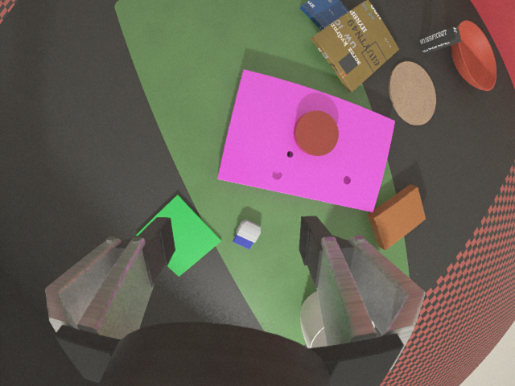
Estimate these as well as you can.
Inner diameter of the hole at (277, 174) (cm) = 1
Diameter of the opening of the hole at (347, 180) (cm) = 1
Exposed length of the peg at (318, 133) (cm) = 1
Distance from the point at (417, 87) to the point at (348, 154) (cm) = 17
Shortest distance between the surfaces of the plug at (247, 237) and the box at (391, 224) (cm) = 15
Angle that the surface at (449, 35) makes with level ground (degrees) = 90
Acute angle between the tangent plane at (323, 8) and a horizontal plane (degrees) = 0
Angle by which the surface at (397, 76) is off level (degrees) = 0
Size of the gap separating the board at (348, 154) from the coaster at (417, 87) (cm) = 2
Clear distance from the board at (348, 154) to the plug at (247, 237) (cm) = 4
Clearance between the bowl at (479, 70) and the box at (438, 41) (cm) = 4
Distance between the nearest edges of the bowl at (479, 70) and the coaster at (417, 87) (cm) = 7
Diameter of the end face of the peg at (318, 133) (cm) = 5
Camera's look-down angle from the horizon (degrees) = 76
